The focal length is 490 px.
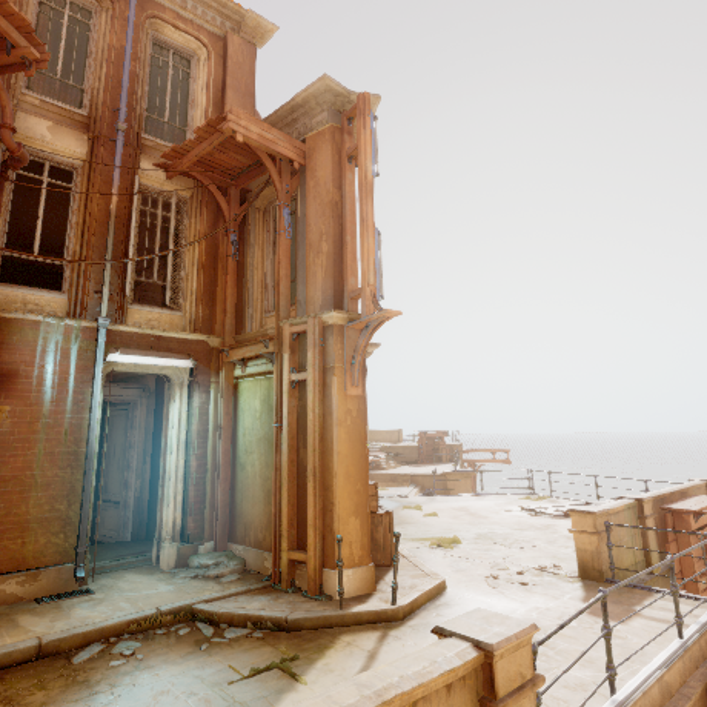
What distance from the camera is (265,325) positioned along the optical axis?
1074cm

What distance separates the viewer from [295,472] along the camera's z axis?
28.4 ft

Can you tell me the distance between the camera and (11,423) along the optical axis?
7952 mm

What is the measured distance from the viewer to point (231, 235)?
10779mm

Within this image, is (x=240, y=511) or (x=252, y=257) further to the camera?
(x=252, y=257)

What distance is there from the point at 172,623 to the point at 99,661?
122 cm

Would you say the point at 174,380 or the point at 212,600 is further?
the point at 174,380

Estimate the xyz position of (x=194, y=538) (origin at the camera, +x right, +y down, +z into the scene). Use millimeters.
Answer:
(-3116, 3553, 9784)

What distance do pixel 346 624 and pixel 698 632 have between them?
464 centimetres

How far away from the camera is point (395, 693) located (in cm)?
306

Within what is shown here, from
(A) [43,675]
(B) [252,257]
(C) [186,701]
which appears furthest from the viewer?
(B) [252,257]

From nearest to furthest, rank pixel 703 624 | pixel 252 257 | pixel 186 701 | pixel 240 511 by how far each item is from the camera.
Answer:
pixel 186 701 → pixel 703 624 → pixel 240 511 → pixel 252 257

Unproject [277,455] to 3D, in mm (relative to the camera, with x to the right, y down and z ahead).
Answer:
(-1373, 1775, 8868)

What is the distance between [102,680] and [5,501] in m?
3.62

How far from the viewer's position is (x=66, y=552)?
27.2 feet

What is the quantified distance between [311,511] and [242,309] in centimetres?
490

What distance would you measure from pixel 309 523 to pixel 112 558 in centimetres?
441

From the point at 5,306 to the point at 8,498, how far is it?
10.5 ft

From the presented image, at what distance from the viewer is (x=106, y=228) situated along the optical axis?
30.7ft

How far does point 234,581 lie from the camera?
8.77 m

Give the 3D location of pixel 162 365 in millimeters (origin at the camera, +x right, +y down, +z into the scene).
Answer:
(-3765, 187, 9587)

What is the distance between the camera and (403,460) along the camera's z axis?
113 feet

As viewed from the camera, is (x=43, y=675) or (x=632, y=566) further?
(x=632, y=566)
